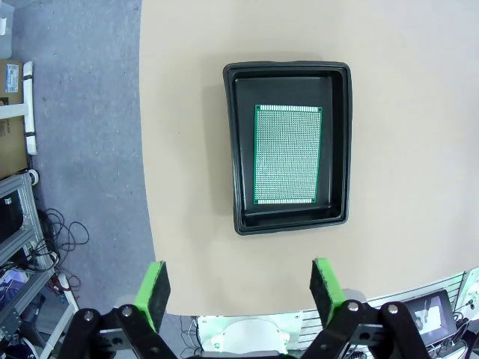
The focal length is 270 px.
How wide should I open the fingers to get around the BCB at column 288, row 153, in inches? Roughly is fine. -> 3 inches
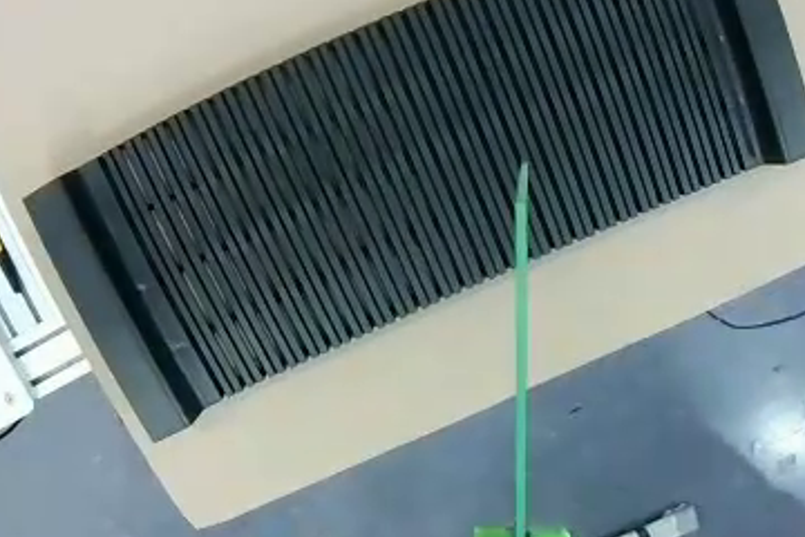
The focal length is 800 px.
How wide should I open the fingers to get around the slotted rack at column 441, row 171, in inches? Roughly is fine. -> 7 inches
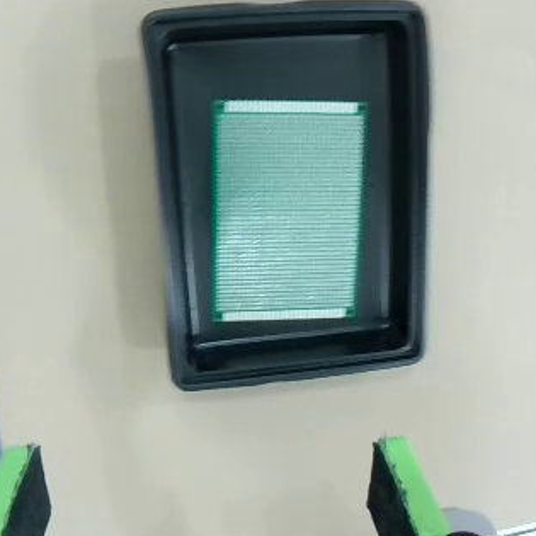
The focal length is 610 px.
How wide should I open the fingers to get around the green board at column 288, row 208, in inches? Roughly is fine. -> 3 inches
